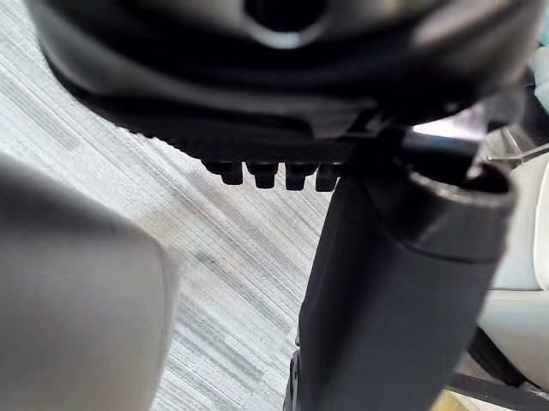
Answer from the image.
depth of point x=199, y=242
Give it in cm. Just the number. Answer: 60.1
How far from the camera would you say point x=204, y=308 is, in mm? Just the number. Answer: 588
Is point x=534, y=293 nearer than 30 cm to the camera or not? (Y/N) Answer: N
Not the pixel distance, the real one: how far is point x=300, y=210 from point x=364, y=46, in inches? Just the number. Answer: 27.6
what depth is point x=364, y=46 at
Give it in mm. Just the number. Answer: 36
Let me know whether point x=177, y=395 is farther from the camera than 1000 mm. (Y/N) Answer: N
